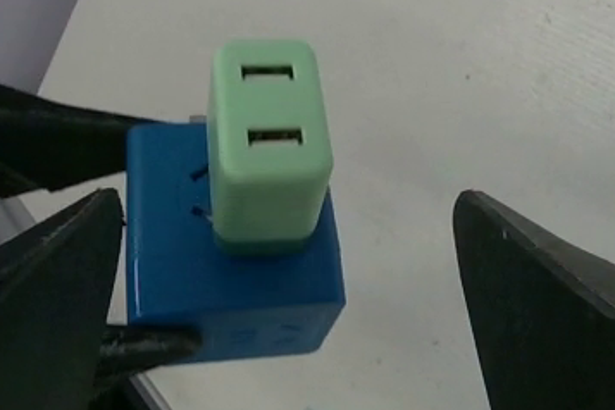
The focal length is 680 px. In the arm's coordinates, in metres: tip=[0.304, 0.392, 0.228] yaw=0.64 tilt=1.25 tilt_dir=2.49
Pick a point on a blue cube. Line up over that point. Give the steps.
Blue cube: pixel (254, 305)
Spot straight below the gripper: (286, 207)
Error right in the picture ~ -0.026 m
Error up in the picture ~ -0.021 m
Picture right, in the arm's axes = (cos(yaw), sin(yaw)) = (cos(0.64), sin(0.64)) = (0.802, 0.597)
Picture up, in the arm's axes = (-sin(yaw), cos(yaw)) = (-0.597, 0.802)
Move = error right * picture right + error up * picture up = -0.026 * (0.802, 0.597) + (-0.021) * (-0.597, 0.802) = (-0.008, -0.032) m
Goal = tip + move = (0.304, 0.392) + (-0.008, -0.032) = (0.296, 0.360) m
Distance to move = sqrt((-0.008)**2 + (-0.032)**2) = 0.033 m
Lined up before moving (within 0.02 m)? 0.033 >= 0.02, so no
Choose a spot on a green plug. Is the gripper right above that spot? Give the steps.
Green plug: pixel (269, 149)
Spot straight below the gripper: (286, 207)
Error right in the picture ~ 0.002 m
Error up in the picture ~ 0.011 m
Picture right, in the arm's axes = (cos(yaw), sin(yaw)) = (cos(0.64), sin(0.64)) = (0.802, 0.597)
Picture up, in the arm's axes = (-sin(yaw), cos(yaw)) = (-0.597, 0.802)
Move = error right * picture right + error up * picture up = 0.002 * (0.802, 0.597) + 0.011 * (-0.597, 0.802) = (-0.005, 0.010) m
Goal = tip + move = (0.304, 0.392) + (-0.005, 0.010) = (0.299, 0.402) m
Distance to move = sqrt((-0.005)**2 + 0.010**2) = 0.011 m
Lined up (within 0.02 m)? 0.011 < 0.02, so yes
